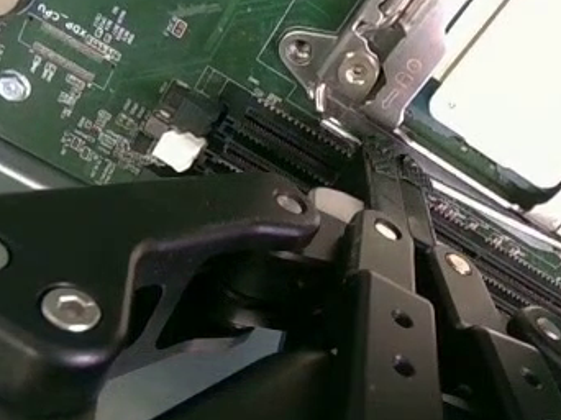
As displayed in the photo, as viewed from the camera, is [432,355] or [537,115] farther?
[537,115]

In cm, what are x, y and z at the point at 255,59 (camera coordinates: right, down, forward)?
(-0.6, -3.4, 14.9)

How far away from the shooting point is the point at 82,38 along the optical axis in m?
0.15

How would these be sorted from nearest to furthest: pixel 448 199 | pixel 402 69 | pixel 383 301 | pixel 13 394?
pixel 13 394 < pixel 383 301 < pixel 402 69 < pixel 448 199

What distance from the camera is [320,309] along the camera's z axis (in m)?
0.11

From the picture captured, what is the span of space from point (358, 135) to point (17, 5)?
7.9cm

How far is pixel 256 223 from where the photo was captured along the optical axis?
0.10 metres

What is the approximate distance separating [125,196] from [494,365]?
58mm

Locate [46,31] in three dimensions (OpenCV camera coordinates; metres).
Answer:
(-0.053, -0.040, 0.152)

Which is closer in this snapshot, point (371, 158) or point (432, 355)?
point (432, 355)

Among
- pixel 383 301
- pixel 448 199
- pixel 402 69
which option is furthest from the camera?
pixel 448 199

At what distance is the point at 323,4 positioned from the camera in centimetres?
14.0

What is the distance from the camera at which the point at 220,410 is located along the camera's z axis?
7.3cm

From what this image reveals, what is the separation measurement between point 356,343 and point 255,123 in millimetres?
81

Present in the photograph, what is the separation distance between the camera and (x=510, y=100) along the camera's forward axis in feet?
0.45

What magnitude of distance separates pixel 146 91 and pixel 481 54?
7.7cm

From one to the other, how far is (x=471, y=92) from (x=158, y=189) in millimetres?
74

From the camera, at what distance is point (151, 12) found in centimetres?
14.6

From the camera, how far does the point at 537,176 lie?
0.482 ft

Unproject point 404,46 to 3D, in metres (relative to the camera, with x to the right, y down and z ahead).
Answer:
(0.026, -0.034, 0.135)

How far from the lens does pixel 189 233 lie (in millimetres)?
93

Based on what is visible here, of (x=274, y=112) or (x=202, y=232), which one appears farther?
(x=274, y=112)

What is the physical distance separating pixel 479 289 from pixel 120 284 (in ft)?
0.23
